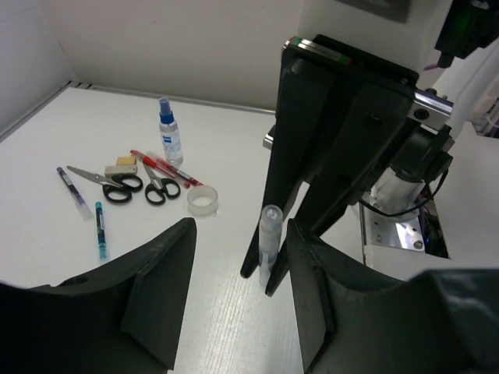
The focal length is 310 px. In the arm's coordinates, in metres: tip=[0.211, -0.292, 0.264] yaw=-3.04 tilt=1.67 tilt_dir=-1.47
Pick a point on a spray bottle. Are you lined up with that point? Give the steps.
Spray bottle: pixel (168, 136)
Spot straight below the gripper: (239, 264)
Offset right in the picture ~ -0.130 m
Offset up in the picture ~ 0.341 m
Picture right, in the arm's axes = (cos(yaw), sin(yaw)) = (cos(-3.04), sin(-3.04)) = (-0.995, -0.101)
Picture up, in the arm's axes = (-sin(yaw), cos(yaw)) = (0.101, -0.995)
Move = offset right * picture right + offset up * picture up = -0.130 * (-0.995, -0.101) + 0.341 * (0.101, -0.995) = (0.164, -0.326) m
New position = tip + move = (0.211, -0.292) + (0.164, -0.326) = (0.375, -0.618) m
Length of the move = sqrt(0.164**2 + (-0.326)**2) = 0.365 m
Lined up (within 0.02 m)? 0.365 >= 0.02, so no
